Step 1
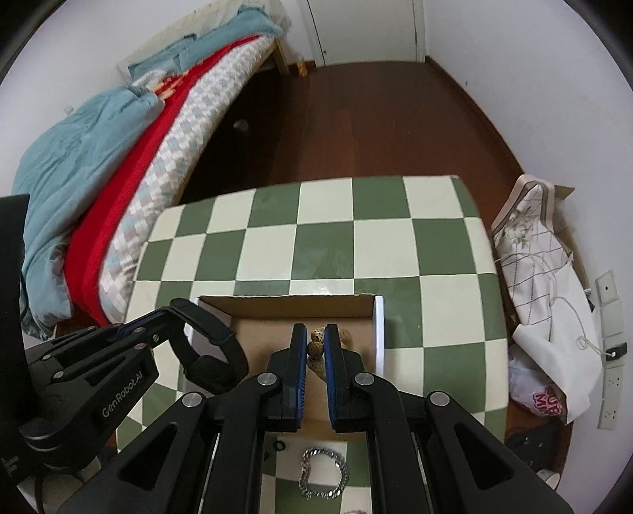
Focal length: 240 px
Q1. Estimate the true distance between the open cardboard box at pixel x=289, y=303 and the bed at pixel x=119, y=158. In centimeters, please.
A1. 69

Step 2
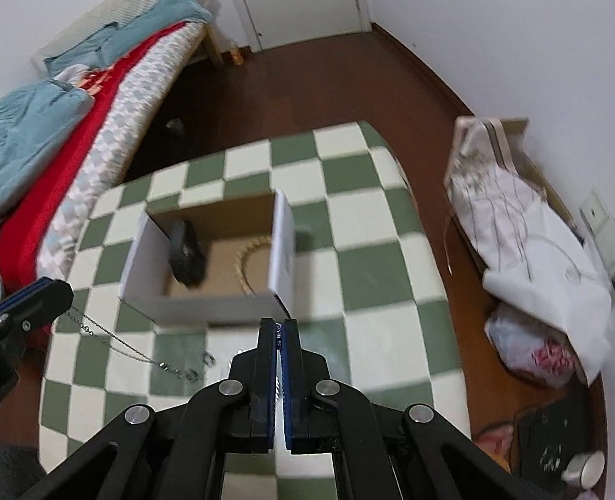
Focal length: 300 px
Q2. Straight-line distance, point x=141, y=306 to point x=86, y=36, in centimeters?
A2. 243

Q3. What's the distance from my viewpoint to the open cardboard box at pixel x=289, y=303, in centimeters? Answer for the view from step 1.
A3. 23

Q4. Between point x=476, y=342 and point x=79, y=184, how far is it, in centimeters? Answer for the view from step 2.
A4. 104

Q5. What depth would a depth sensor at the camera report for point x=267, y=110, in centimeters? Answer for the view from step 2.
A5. 137

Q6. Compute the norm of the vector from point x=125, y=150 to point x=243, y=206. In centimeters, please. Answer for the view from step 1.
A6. 53

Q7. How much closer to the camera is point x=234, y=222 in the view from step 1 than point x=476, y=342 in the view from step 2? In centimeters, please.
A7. 30

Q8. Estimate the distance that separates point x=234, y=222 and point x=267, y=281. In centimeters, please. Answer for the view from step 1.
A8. 12

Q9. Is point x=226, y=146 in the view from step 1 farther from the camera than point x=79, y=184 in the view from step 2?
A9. yes

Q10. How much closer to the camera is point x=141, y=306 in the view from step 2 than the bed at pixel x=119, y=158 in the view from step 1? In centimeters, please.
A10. 19

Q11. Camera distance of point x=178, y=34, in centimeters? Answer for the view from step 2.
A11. 117

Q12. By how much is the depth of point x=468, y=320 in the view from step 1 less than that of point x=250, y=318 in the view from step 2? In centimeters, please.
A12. 8

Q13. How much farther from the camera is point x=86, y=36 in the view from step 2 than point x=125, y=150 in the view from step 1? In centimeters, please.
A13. 86

